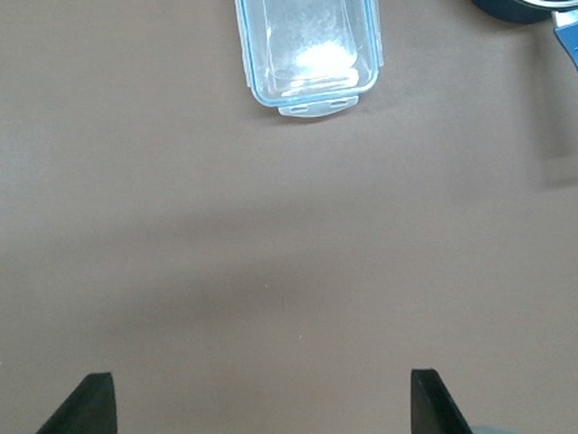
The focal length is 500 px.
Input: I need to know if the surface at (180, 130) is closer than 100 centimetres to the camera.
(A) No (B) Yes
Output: (B)
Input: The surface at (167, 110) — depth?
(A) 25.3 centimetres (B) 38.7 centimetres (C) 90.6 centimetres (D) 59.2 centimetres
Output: (D)
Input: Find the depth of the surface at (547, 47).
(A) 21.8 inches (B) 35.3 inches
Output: (A)
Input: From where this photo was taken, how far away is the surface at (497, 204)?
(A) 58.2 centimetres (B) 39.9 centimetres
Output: (A)
